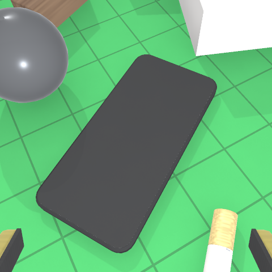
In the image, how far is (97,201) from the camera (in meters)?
0.191

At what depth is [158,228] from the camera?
0.189m

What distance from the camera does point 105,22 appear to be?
28.6 cm

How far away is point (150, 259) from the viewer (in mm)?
181

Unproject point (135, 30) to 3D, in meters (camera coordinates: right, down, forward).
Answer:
(-0.001, -0.098, 0.279)

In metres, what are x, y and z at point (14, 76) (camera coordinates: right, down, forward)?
(-0.078, -0.038, 0.195)

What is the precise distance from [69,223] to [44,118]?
8.8cm

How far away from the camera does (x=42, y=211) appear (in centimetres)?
19.8

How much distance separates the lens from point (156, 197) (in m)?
0.191

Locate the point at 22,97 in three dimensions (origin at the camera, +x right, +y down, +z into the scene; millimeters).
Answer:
(-78, -27, 211)

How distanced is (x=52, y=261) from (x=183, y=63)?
0.181 meters

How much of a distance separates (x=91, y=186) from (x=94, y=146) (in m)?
0.030

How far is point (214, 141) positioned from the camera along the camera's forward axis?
21.8 cm

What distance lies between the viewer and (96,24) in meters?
0.285

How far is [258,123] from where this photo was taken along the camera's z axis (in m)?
0.224
